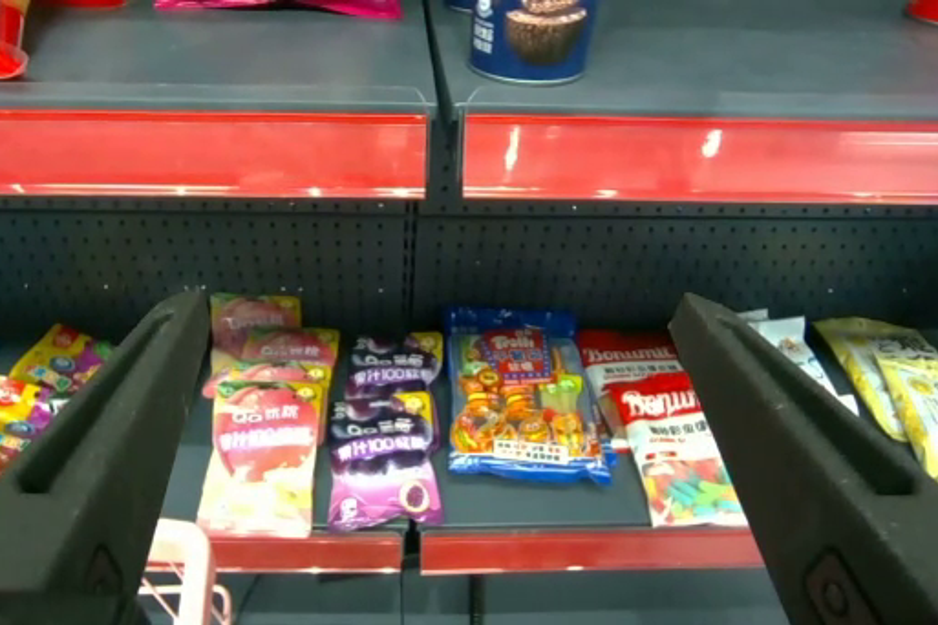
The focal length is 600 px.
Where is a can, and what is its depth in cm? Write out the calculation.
Pixel: (532, 33)
Opposite edges: (470, 42), (589, 42)
Apparent size = 589 - 470 = 119 px
Physical size ~ 6.2 cm
Distance from the camera = focal length * physical size / apparent size = 600 * 6.2 / 119 = 31.3 cm
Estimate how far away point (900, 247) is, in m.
0.72
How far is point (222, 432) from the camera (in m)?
0.61
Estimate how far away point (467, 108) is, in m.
0.28
